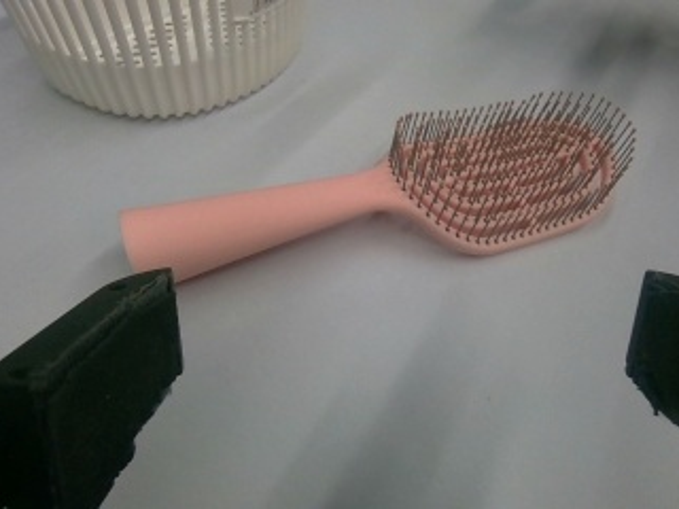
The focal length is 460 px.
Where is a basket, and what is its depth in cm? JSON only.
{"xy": [155, 54], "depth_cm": 19.9}
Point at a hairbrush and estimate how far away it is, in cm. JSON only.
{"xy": [412, 196], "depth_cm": 20.0}
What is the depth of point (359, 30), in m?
0.314
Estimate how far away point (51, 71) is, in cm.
21.5
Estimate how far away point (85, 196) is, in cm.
20.0
